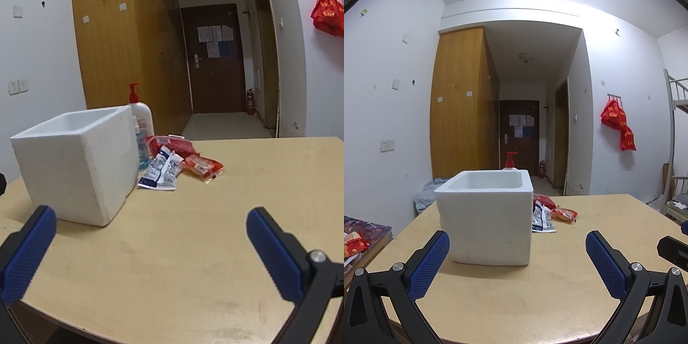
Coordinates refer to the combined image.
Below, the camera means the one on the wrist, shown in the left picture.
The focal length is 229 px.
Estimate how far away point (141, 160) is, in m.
0.546
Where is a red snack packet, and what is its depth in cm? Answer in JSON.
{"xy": [203, 166], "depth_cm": 46.7}
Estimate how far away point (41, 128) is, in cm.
41.6
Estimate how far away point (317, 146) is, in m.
0.508
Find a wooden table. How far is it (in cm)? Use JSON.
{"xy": [281, 205], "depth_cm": 32.7}
